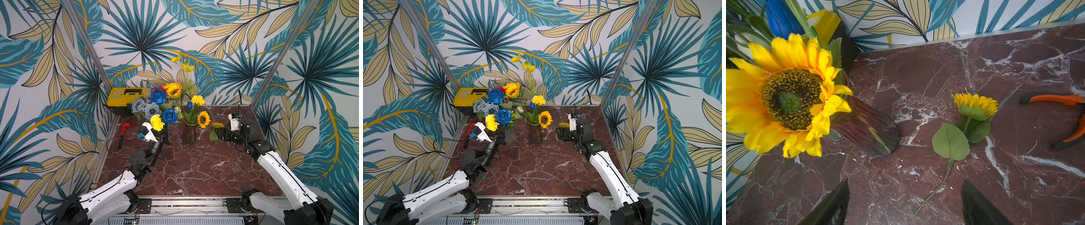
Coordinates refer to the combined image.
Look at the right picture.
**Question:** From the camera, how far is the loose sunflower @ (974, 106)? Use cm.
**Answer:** Roughly 27.8 centimeters.

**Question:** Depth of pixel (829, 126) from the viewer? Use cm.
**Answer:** Roughly 11.1 centimeters.

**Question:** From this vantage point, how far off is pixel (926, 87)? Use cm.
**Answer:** Roughly 40.6 centimeters.

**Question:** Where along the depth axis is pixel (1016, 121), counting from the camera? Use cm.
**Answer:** Roughly 29.1 centimeters.

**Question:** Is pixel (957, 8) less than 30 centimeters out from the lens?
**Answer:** No.

